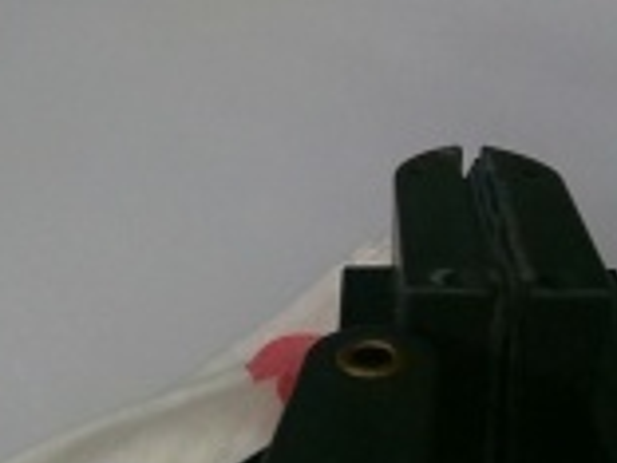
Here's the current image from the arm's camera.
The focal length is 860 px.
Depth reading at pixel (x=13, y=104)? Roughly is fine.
12 inches
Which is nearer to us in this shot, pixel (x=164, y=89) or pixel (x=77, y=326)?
pixel (x=77, y=326)
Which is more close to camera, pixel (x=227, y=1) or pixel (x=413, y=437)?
pixel (x=413, y=437)
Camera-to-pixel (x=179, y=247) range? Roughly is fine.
9 inches
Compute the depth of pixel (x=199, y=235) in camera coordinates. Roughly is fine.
9 inches
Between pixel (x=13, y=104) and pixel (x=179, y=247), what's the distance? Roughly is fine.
4 inches
